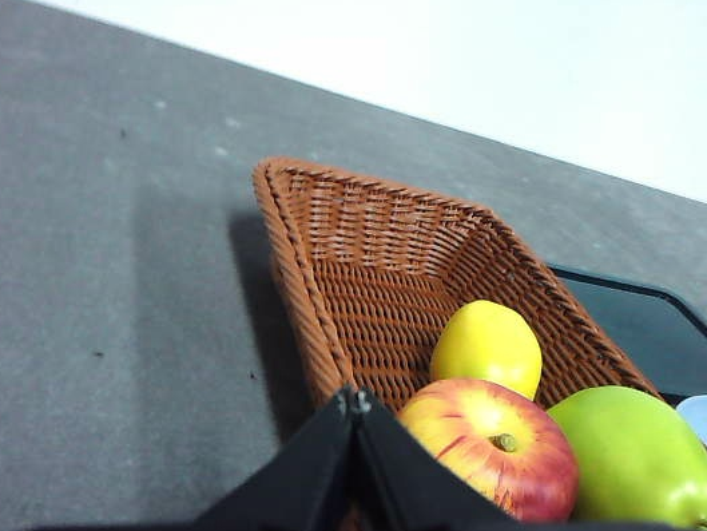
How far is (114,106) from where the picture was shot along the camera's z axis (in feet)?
1.643

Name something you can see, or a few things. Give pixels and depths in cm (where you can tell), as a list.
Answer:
- basket [318,285]
- lemon [487,348]: 29.5 cm
- red apple [493,448]: 21.3 cm
- green apple [638,459]: 23.3 cm

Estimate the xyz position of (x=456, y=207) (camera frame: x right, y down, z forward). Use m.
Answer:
(0.075, -0.042, 0.443)

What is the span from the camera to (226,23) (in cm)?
70.2

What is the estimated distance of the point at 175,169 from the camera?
0.453 metres

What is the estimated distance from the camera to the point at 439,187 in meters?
0.639

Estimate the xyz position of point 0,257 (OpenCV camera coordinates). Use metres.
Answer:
(-0.178, -0.004, 0.308)

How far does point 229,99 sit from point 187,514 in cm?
47.0

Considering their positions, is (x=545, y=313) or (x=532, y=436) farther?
(x=545, y=313)

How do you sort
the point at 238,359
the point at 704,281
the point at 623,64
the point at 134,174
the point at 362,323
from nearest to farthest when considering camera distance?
1. the point at 238,359
2. the point at 362,323
3. the point at 134,174
4. the point at 704,281
5. the point at 623,64

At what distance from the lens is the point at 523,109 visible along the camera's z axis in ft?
2.855

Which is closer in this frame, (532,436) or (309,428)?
(309,428)

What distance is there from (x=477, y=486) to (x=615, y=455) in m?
0.073

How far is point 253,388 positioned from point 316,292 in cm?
6.4

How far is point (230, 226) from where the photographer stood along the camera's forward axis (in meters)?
0.417

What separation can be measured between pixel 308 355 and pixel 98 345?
107 millimetres

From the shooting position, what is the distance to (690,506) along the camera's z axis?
22.1 cm

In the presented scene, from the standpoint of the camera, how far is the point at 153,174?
435 mm
